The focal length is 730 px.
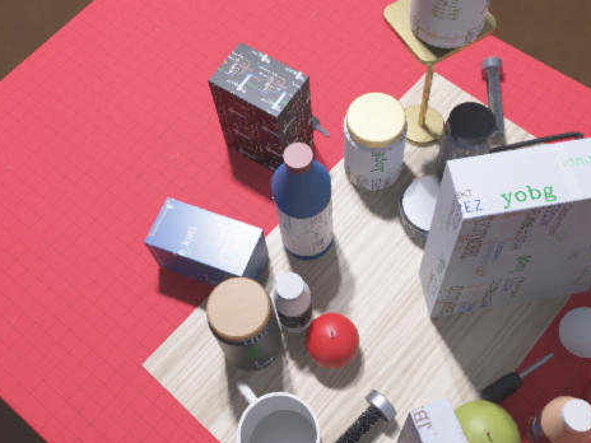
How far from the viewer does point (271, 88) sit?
33.56 inches

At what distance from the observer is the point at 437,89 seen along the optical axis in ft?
3.346

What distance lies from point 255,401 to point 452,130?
380mm

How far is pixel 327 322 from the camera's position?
2.728 feet

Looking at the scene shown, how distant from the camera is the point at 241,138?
0.948 metres

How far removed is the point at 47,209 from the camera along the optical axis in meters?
0.978

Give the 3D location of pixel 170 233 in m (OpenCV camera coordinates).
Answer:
(-0.148, 0.014, 0.864)

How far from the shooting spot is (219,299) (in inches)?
30.13

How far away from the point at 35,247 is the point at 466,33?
23.77 inches

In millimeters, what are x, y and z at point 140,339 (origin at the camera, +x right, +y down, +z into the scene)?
(-187, 142, 896)

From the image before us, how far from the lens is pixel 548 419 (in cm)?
74.4

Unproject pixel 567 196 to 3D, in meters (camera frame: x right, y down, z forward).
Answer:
(0.236, -0.022, 0.625)

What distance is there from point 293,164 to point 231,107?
7.20 inches

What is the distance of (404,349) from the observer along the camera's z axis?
0.871 metres

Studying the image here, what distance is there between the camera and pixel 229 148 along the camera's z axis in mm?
1000

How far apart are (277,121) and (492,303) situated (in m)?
0.335
